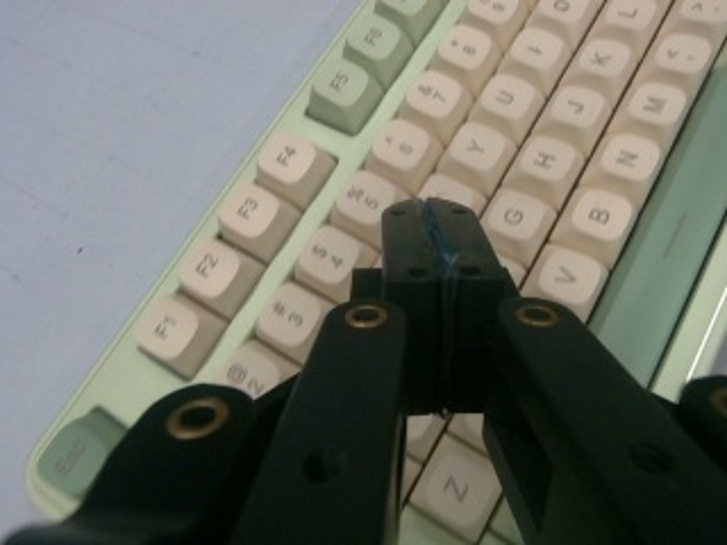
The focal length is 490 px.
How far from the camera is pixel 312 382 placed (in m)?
0.065

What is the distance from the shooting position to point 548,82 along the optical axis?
0.142 m

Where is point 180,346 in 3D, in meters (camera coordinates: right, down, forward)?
(-0.047, 0.019, 0.131)

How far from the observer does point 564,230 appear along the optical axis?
12.4 centimetres

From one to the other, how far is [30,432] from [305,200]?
0.127 meters

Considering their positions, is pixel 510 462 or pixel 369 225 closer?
pixel 510 462

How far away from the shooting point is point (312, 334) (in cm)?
12.7

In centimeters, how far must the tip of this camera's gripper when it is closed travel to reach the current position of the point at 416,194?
3.6

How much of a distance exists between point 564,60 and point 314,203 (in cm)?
8.6

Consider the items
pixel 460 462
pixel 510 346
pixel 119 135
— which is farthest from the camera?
pixel 119 135

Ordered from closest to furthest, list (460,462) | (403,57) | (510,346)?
1. (510,346)
2. (460,462)
3. (403,57)

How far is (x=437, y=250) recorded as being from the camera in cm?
9.3

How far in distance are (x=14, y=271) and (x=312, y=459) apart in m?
0.202

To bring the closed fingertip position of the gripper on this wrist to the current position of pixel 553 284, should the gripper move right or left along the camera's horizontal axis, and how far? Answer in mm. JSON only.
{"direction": "right", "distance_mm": 35}

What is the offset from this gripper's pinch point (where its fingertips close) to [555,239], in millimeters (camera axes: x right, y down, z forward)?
(38, -4, 18)

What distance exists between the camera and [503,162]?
0.136 meters

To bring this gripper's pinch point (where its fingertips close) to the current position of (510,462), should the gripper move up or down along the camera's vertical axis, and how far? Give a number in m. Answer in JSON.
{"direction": "down", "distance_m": 0.034}

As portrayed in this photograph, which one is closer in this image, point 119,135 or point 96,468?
point 96,468

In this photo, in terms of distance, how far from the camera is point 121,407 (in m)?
0.137

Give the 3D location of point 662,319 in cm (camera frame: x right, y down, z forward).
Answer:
(7.1, 1.1, 11.2)

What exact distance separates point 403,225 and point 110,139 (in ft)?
0.563

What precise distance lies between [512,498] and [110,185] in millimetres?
198

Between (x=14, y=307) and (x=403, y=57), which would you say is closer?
(x=403, y=57)

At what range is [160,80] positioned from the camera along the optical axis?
22.6cm

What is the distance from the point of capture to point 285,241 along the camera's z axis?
143 millimetres

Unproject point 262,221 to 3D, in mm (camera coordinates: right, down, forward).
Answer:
(-28, -14, 138)

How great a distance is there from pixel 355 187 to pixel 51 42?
0.213 meters
